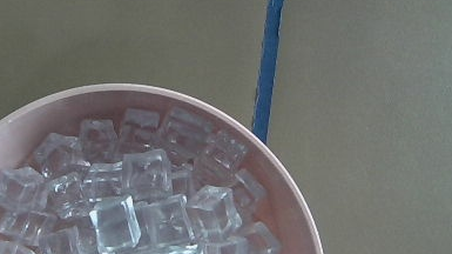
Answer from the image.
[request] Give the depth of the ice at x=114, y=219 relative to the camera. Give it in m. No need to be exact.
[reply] Approximately 0.29 m
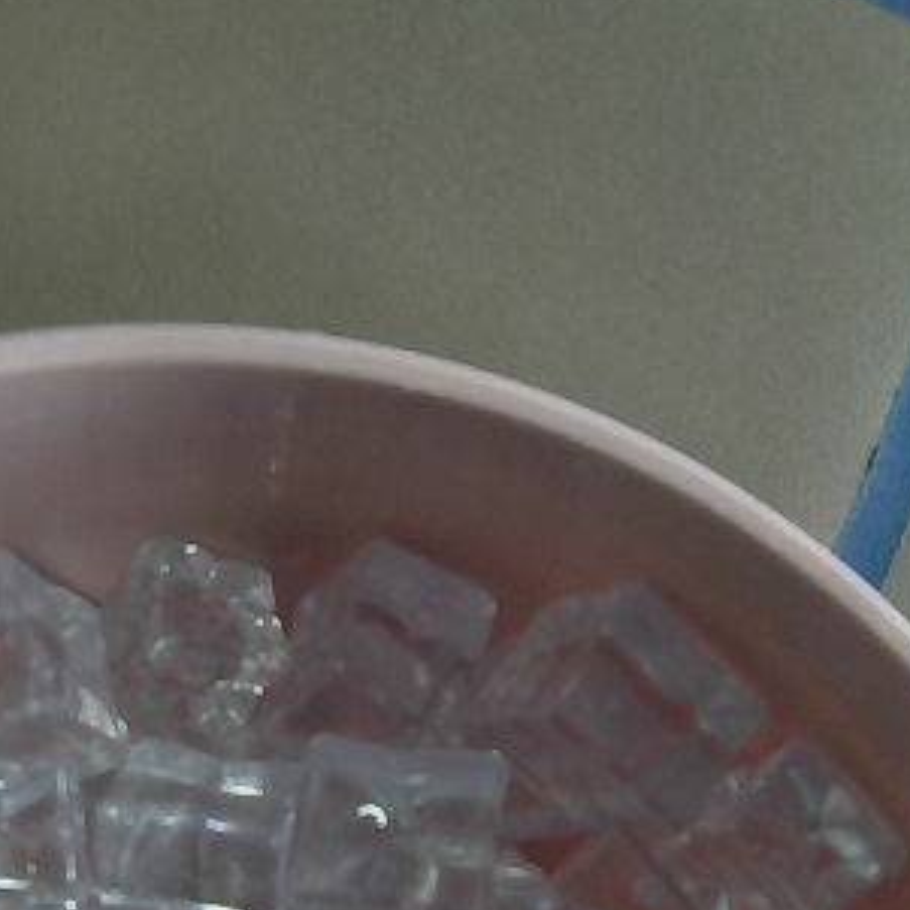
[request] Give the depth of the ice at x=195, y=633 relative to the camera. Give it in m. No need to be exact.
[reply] Approximately 0.18 m
